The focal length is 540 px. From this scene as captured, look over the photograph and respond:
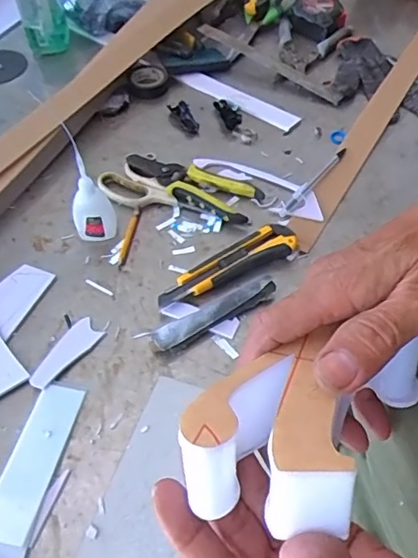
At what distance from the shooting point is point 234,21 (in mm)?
904

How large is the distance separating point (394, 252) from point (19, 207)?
0.515 metres

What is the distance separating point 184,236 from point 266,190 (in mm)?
119

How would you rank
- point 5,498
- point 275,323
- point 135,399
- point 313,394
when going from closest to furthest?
point 313,394 < point 275,323 < point 5,498 < point 135,399

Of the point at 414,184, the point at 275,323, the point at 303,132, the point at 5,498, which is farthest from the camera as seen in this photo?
the point at 303,132

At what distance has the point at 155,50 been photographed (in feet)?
2.585

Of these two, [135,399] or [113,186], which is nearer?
[135,399]

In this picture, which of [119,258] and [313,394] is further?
[119,258]

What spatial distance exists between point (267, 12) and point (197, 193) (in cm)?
43.4

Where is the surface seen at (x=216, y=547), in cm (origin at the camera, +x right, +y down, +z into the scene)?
(0.4, 11.7, 24.0)

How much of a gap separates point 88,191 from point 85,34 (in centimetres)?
42.0

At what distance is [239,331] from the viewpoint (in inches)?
21.22

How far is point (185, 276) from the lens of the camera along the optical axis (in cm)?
56.3

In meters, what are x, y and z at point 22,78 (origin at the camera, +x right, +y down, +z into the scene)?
(-0.276, -0.298, 0.805)

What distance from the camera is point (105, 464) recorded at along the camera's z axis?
465 mm

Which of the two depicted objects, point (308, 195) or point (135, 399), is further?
point (308, 195)

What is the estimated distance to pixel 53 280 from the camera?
580mm

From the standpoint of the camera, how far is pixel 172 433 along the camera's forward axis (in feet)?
1.565

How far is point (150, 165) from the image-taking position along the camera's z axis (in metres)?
0.665

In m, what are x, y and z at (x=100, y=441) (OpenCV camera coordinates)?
(-0.094, 0.140, 0.477)

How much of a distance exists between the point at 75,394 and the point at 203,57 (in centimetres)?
54.9

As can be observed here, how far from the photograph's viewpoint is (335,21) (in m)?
0.853

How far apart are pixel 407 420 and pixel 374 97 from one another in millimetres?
601
